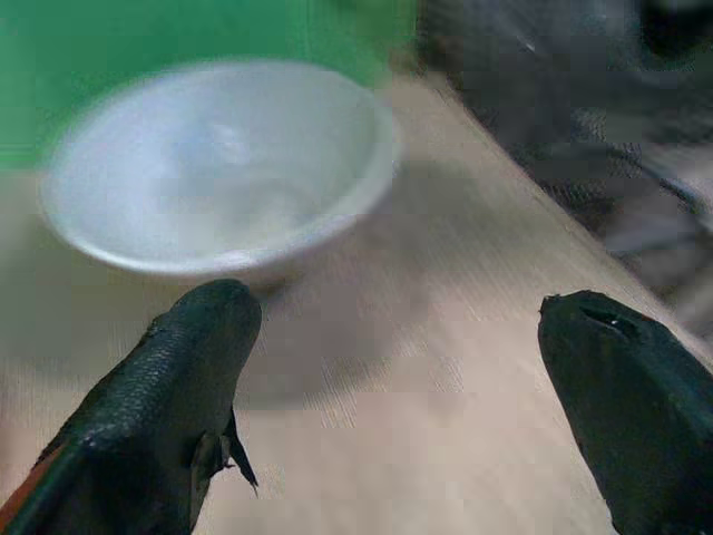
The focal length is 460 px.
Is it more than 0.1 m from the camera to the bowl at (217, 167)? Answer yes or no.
Yes.
